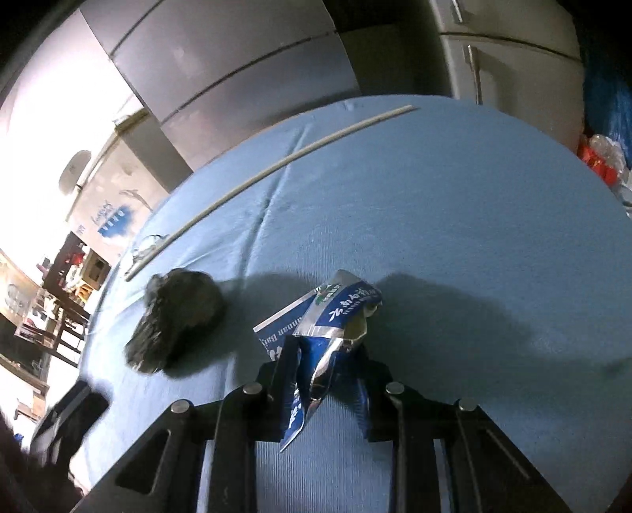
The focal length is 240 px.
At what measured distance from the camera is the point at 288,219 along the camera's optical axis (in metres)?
0.230

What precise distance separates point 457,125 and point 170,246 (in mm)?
439

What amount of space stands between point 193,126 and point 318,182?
0.550 meters

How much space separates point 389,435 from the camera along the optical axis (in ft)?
0.211

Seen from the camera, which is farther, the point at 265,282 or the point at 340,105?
the point at 340,105

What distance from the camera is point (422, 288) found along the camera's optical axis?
0.142 metres

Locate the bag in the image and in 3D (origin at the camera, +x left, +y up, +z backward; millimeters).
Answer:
(174, 316), at (104, -28, -150)

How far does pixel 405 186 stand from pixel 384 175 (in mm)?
28

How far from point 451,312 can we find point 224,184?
0.369 metres

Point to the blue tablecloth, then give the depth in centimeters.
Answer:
[454, 205], 16.6 centimeters

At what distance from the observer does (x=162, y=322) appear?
0.144 m

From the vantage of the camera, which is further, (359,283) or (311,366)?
(359,283)

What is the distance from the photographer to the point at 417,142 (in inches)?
9.14

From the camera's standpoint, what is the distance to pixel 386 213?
18.7cm

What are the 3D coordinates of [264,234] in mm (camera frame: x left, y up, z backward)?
(54, 42, -232)

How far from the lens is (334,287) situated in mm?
125

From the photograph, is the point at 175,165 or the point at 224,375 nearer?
the point at 224,375

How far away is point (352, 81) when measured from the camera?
1.371ft

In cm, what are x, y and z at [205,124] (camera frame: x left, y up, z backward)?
(31.2, 42.3, -51.9)
